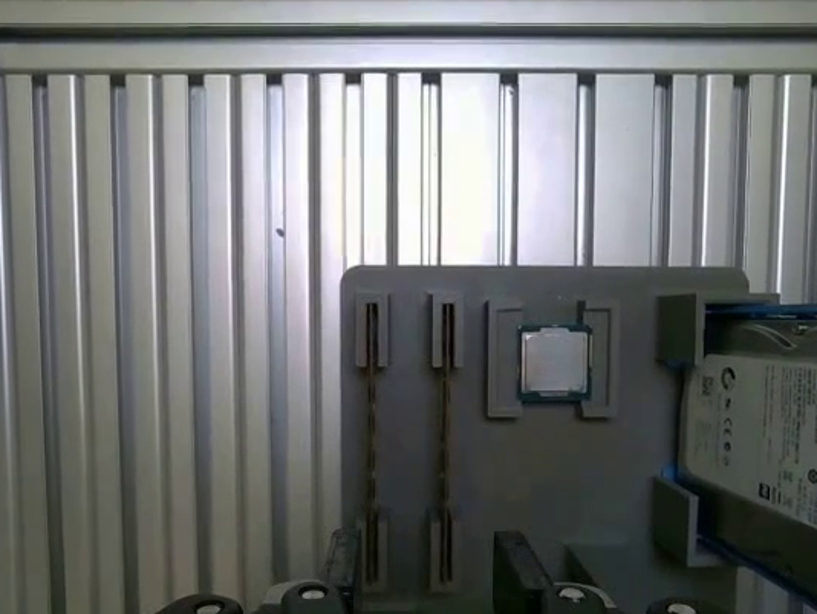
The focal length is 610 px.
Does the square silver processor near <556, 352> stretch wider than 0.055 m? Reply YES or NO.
NO
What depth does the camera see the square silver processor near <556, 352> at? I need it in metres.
about 0.294 m
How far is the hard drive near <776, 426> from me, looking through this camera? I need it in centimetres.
about 23.1 cm
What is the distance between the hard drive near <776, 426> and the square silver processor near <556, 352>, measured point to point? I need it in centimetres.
about 9.7 cm
